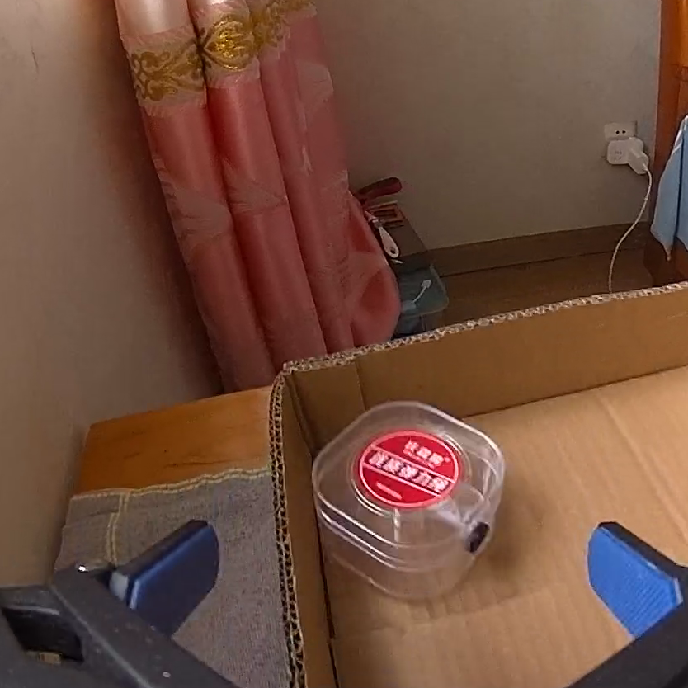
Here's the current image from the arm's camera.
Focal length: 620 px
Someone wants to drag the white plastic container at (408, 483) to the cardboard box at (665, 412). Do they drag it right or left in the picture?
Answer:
right
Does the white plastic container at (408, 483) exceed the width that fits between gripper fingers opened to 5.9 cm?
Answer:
yes
